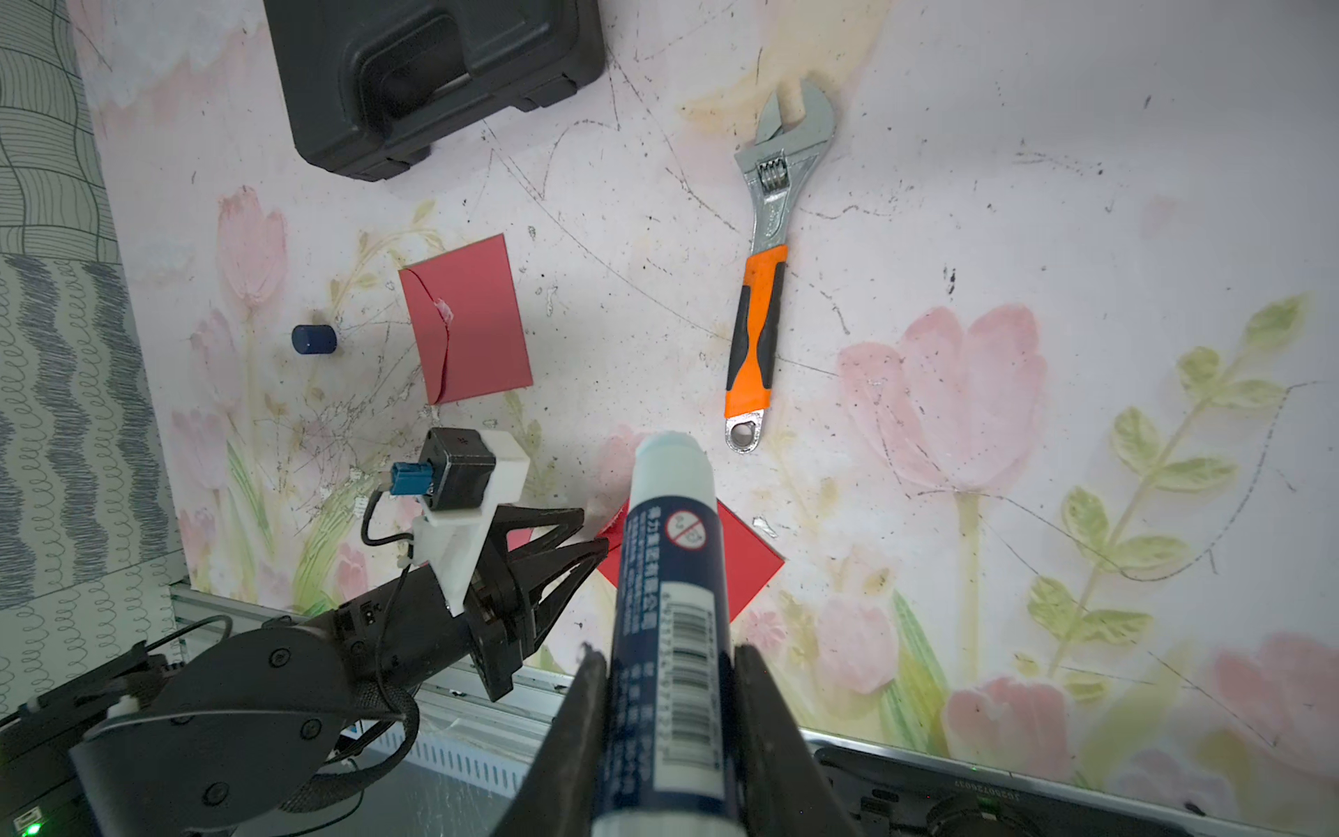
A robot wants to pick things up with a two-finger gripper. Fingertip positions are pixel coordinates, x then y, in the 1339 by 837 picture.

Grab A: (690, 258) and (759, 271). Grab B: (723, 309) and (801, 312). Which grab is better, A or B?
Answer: B

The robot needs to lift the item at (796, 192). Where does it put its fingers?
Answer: [[730, 274], [803, 289]]

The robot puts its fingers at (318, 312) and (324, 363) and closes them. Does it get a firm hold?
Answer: Yes

